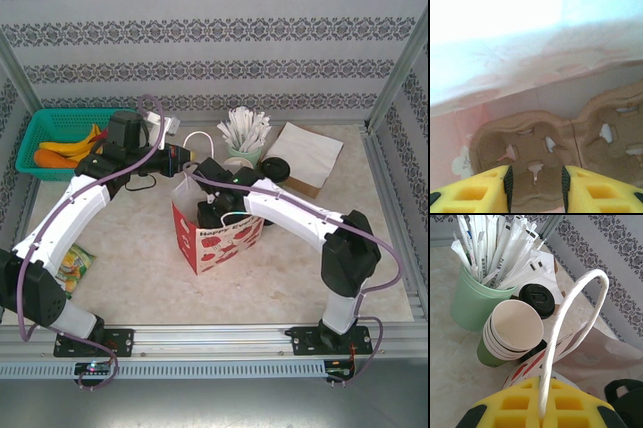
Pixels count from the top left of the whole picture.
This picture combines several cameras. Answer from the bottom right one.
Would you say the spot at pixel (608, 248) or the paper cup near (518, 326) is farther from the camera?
The spot at pixel (608, 248).

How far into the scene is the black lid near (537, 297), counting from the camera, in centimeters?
38.0 cm.

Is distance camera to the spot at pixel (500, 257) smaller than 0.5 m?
Yes.

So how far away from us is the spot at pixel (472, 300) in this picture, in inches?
12.2 in.

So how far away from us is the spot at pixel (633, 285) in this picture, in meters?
0.642 m.

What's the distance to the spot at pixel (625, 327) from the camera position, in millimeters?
718 mm.

